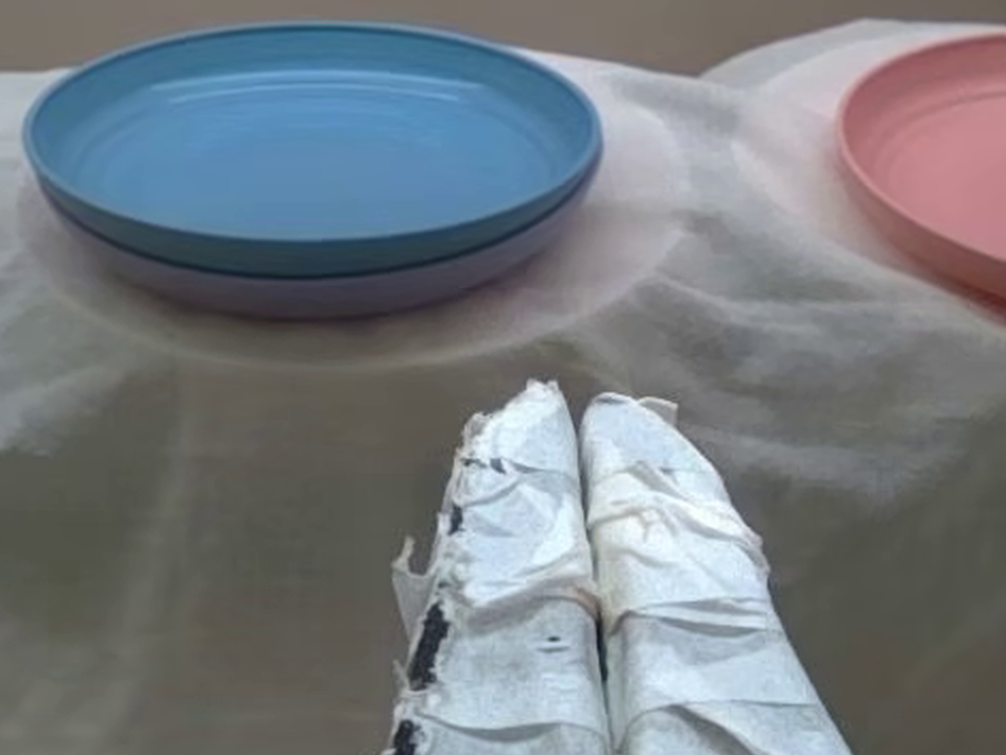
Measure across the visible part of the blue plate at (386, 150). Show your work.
Physical span ≈ 19.2 cm
Endpoints: (26, 150), (599, 150)
Span in the image = 599 − 26 = 573 px
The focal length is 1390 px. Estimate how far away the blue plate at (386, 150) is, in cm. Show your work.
Depth = focal length × physical span / span in the image = 1390 × 19.2 / 573 = 46.6 cm
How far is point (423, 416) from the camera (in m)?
0.416
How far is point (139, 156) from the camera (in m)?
0.483
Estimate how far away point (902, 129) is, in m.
0.527
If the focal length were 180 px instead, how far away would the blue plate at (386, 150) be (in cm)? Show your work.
Depth = focal length × physical span / span in the image = 180 × 19.2 / 573 = 6.0 cm
